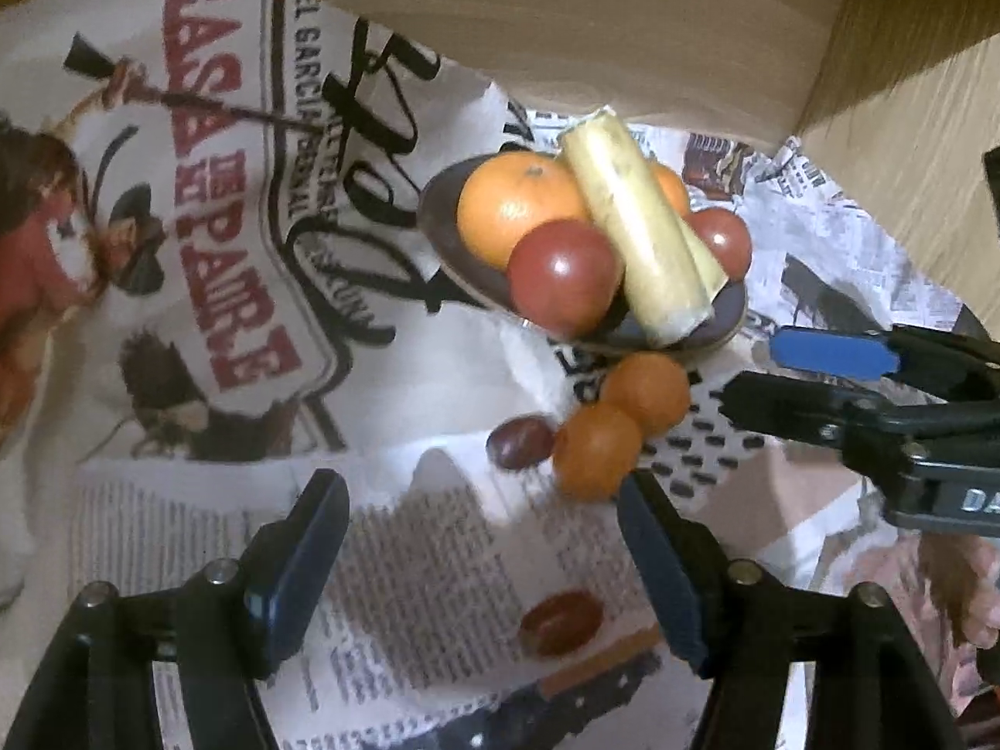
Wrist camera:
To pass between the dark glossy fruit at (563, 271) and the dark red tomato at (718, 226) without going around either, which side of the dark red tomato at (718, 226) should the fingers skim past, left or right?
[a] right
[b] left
b
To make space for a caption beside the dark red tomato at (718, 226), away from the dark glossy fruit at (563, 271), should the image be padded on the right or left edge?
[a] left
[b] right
b
